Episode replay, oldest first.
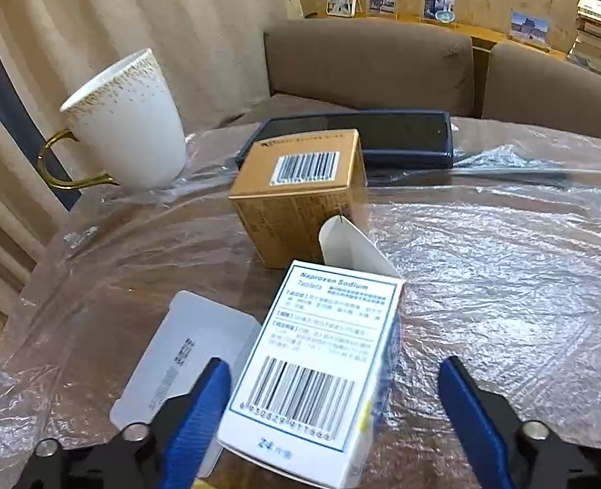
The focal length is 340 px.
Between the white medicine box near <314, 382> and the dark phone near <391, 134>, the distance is 7.3 inches.
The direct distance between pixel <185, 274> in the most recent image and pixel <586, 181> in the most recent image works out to 11.3 inches.
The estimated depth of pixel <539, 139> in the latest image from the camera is 8.4 inches.
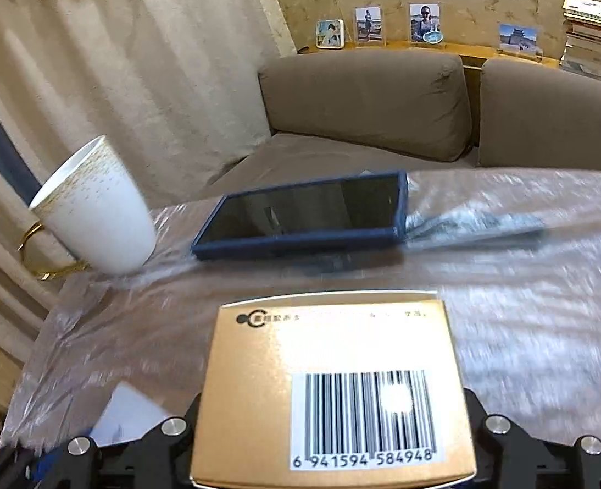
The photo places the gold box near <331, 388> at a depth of 2.3 inches.
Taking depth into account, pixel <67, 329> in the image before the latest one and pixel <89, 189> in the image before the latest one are 7.8 inches apart.
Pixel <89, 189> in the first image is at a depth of 13.6 inches.
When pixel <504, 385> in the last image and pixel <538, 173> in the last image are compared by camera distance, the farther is pixel <538, 173> in the last image.
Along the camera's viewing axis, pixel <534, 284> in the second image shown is 5.7 inches out.
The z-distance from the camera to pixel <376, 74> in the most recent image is 39.0 inches.
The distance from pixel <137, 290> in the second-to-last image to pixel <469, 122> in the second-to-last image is 11.1 inches.
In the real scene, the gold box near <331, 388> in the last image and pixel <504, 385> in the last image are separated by 4.2 inches, point to point.
